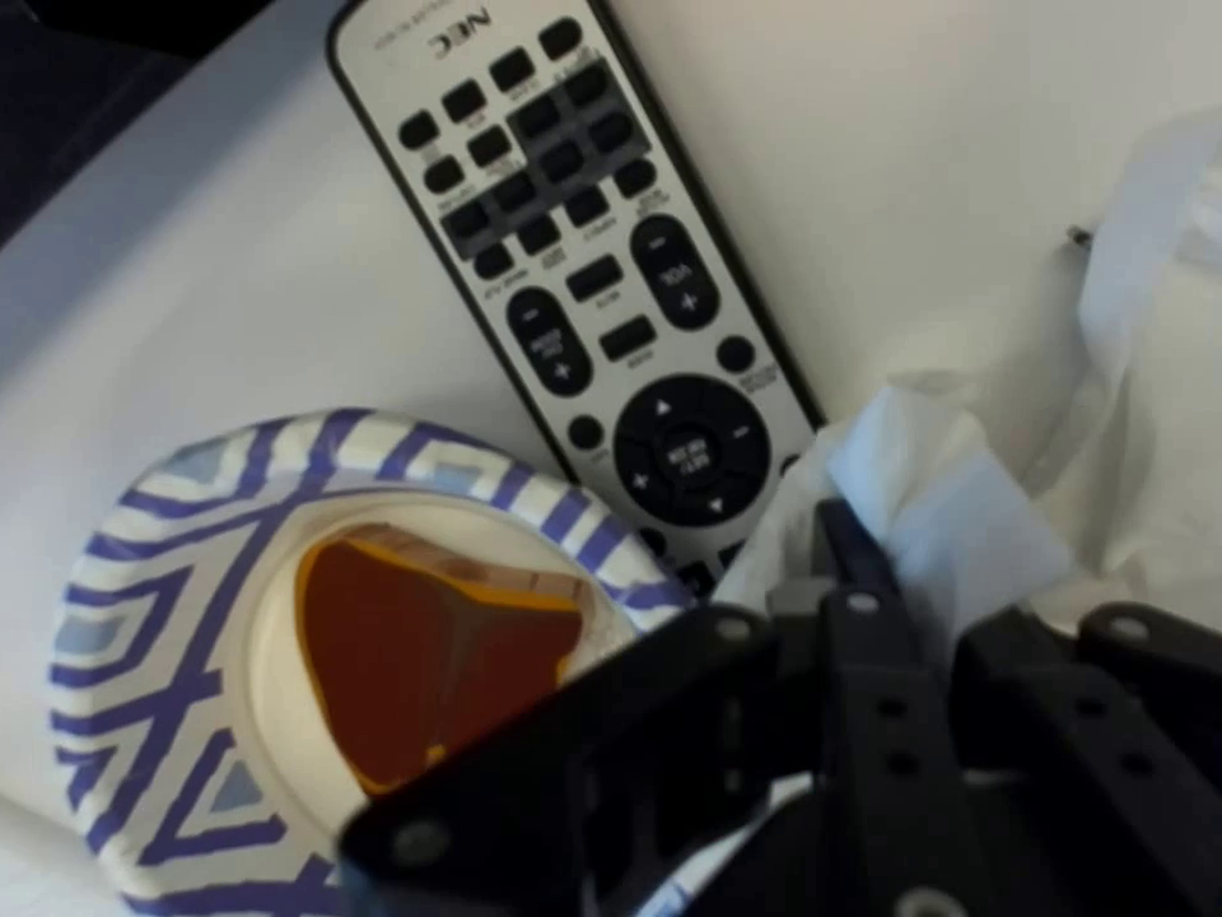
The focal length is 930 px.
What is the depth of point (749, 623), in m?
0.12
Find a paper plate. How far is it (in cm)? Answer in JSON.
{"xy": [210, 787], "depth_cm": 19.7}
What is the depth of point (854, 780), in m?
0.09
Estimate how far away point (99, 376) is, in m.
0.21
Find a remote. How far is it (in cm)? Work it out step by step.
Location: (505, 106)
Opposite edges: (480, 326), (705, 196)
Apparent size = sqrt((705 - 480)^2 + (326 - 196)^2) = 260 px
Real size: about 5.0 cm
Distance = focal length * real size / apparent size = 930 * 5.0 / 260 = 17.9 cm
